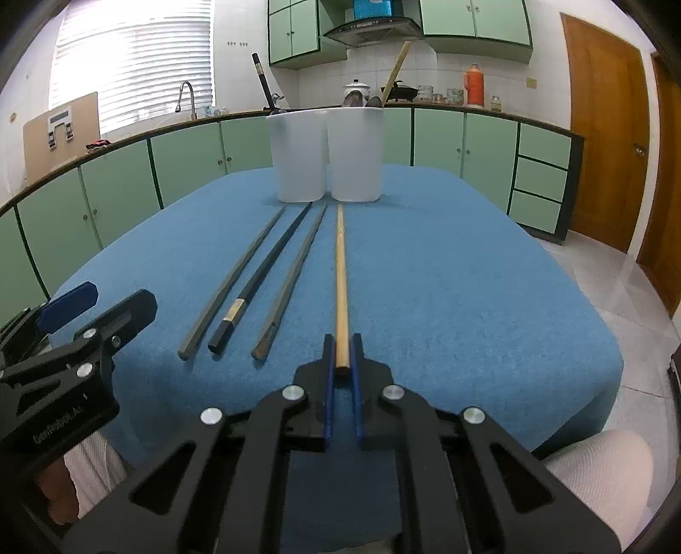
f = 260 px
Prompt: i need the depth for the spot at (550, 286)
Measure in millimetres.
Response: 164

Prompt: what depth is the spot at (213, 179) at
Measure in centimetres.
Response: 143.8

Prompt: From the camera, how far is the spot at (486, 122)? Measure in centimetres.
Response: 125.0

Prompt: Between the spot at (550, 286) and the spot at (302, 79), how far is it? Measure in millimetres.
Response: 3081

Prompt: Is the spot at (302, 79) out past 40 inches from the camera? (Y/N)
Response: Y

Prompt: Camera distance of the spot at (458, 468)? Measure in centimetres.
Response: 5.0

